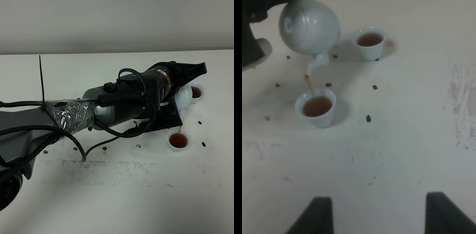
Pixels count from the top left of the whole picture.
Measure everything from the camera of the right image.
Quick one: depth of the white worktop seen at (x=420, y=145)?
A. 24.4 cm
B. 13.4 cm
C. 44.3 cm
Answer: C
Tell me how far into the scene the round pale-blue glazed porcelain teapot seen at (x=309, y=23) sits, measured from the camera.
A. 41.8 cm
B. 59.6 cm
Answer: A
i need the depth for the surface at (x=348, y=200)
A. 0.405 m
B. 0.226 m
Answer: A
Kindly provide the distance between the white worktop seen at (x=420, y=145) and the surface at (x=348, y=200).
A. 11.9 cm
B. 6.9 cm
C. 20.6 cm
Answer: A
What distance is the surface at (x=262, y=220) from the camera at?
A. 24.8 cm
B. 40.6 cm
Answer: B
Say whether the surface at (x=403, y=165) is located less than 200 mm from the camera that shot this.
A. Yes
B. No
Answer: B
